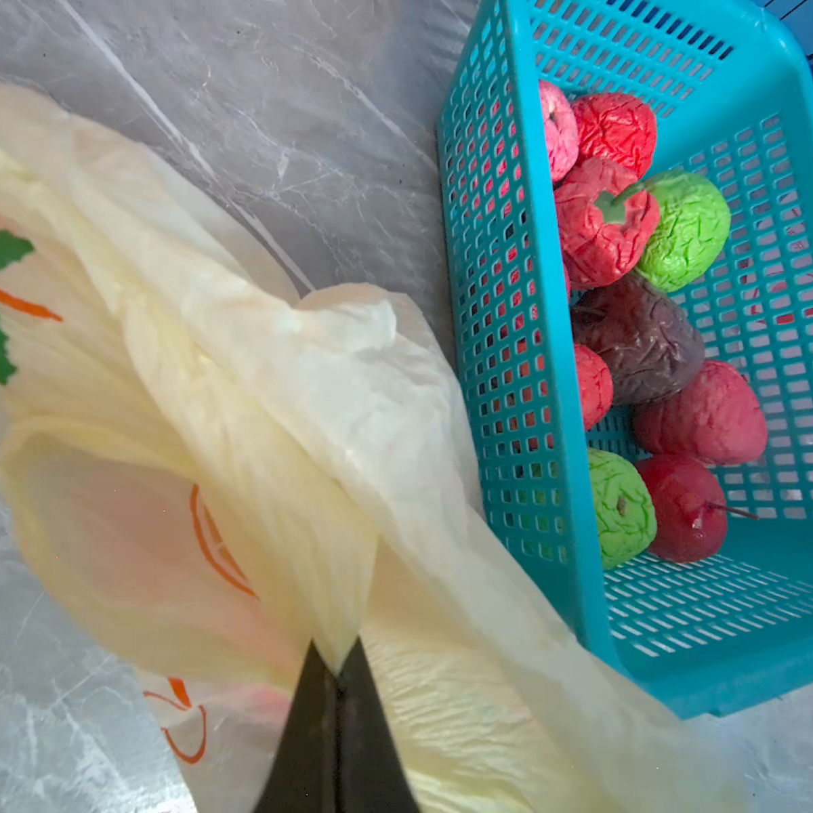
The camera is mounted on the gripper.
**gripper has to go left to reach the teal basket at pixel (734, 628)?**
No.

**How far ahead along the tool axis is the teal basket from the TCP?**
8.0 centimeters.

